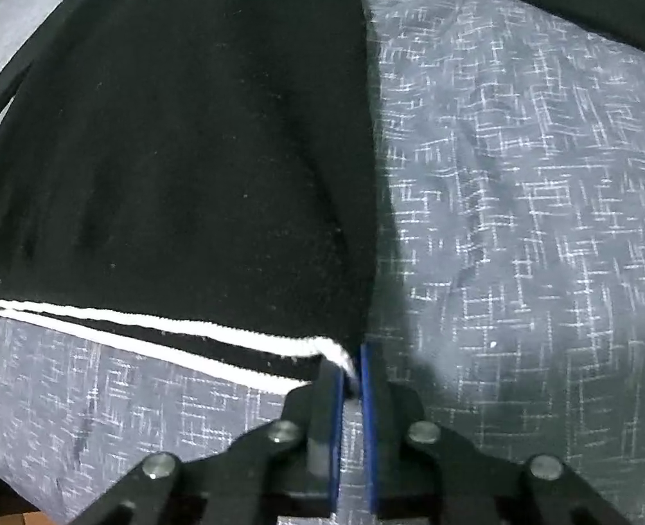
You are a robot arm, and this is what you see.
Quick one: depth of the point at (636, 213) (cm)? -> 14.4 centimetres
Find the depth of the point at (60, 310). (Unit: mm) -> 221 millimetres
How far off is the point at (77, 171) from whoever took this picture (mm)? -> 264 millimetres
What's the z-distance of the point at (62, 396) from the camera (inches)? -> 8.1 inches
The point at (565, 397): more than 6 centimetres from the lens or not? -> Yes
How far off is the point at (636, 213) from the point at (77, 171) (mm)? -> 370 millimetres
